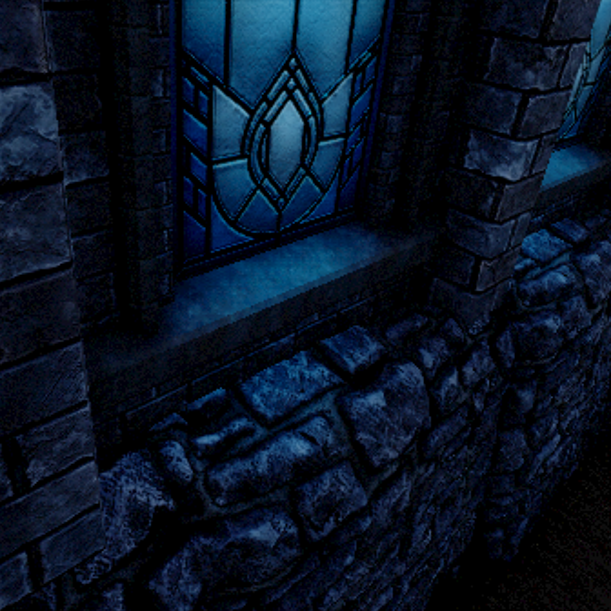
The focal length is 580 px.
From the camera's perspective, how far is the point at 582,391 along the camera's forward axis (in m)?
6.05

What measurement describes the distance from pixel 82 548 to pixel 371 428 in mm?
1694

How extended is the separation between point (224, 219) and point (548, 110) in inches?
76.1

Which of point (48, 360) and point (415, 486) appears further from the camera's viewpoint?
point (415, 486)

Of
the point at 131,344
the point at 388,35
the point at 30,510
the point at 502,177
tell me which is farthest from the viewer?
the point at 502,177

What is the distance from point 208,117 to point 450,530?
152 inches

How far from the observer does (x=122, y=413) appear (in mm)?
2536

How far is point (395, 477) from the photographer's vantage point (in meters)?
3.56

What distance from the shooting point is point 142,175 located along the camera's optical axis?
76.5 inches

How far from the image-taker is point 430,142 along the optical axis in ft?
10.3

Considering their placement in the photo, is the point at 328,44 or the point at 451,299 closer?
the point at 328,44

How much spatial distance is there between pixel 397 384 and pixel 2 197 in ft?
8.47

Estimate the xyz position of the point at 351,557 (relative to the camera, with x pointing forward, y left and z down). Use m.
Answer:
(3.34, -0.25, 1.42)

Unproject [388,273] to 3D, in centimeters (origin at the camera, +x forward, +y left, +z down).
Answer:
(334, -46, -18)

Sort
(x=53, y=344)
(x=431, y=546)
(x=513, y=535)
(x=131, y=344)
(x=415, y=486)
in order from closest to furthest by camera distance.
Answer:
(x=53, y=344) < (x=131, y=344) < (x=415, y=486) < (x=431, y=546) < (x=513, y=535)

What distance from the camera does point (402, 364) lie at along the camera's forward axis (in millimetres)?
3564

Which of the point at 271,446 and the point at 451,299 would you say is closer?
the point at 271,446

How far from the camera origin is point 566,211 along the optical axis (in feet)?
18.2

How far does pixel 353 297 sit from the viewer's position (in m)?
3.51

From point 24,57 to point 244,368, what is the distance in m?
2.03

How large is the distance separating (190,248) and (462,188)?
1.85m

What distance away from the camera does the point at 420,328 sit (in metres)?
3.89

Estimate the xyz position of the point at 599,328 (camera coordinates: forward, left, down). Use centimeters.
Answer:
(554, -265, 20)
